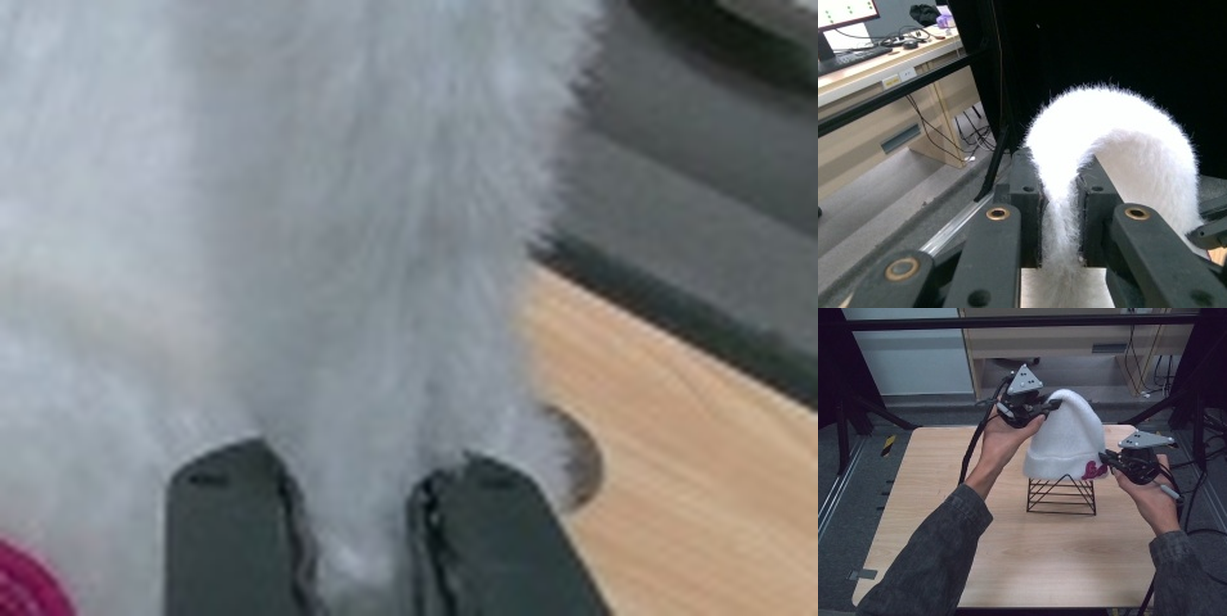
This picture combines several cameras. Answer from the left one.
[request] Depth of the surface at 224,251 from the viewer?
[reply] Roughly 11.1 centimeters from the viewpoint.
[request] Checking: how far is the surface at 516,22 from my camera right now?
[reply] Estimated at 9.8 centimeters.
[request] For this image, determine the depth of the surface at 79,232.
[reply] Roughly 12.1 centimeters.
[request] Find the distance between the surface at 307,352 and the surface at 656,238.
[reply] About 147.3 centimeters apart.
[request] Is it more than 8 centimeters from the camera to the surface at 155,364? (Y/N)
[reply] Y
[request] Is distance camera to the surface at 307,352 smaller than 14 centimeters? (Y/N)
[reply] Y
